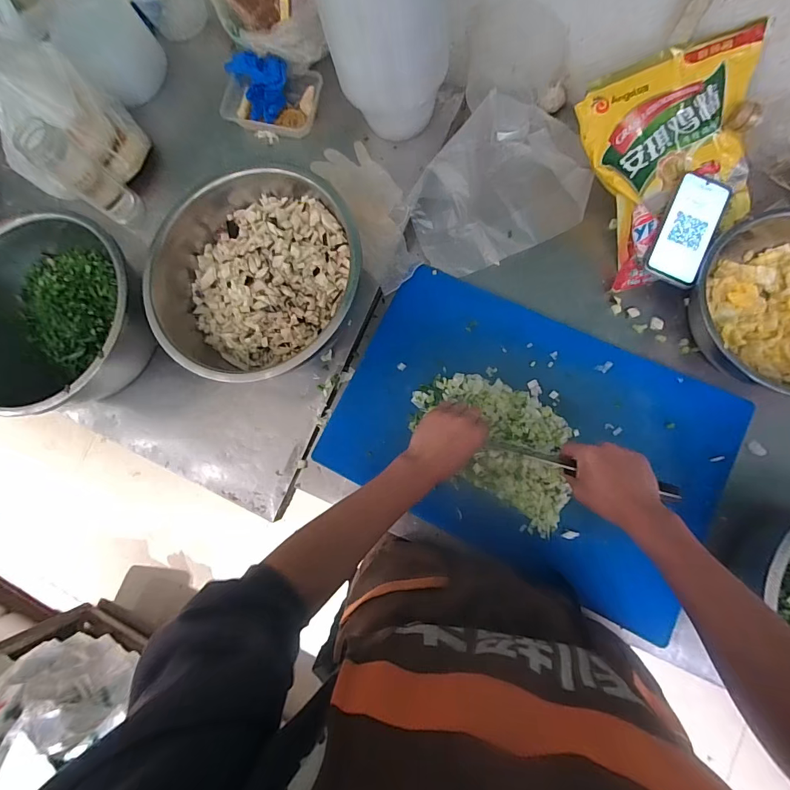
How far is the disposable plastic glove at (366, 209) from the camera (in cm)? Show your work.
Edges: (325, 149), (399, 285)
True span across the line of sight ≈ 25.1 cm
Span in the image = √((399 − 325)² + (285 − 149)²) = 155 px
Focal length ≈ 390 px
Depth = focal length × true span ÷ span in the image = 390 × 25.1 ÷ 155 = 63.2 cm
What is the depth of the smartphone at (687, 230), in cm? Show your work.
Edges: (710, 178), (665, 281)
True span across the line of sight ≈ 16.5 cm
Span in the image = √((710 − 665)² + (281 − 178)²) = 112 px
Depth = focal length × true span ÷ span in the image = 390 × 16.5 ÷ 112 = 57.5 cm
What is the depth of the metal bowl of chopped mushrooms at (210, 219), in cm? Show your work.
Edges: (142, 275), (359, 275)
True span across the line of sight ≈ 33.2 cm
Span in the image = 359 − 142 = 217 px
Depth = focal length × true span ÷ span in the image = 390 × 33.2 ÷ 217 = 59.7 cm
